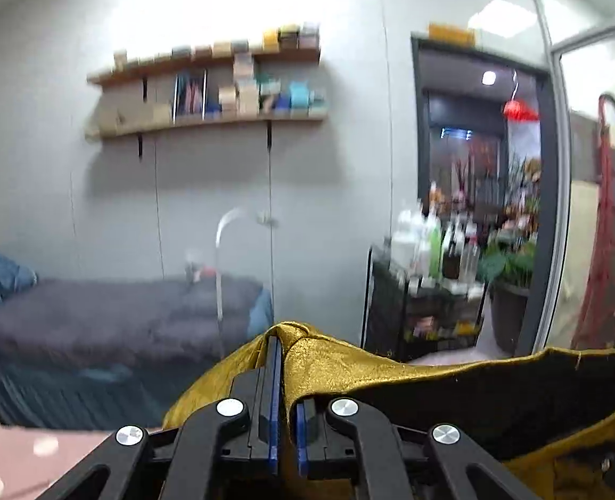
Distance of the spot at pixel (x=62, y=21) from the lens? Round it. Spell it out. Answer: one hundred thirty-four centimetres
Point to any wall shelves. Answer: (x=209, y=120)
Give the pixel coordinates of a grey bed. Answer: (x=114, y=315)
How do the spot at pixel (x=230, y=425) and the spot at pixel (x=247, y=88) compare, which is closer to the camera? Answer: the spot at pixel (x=230, y=425)
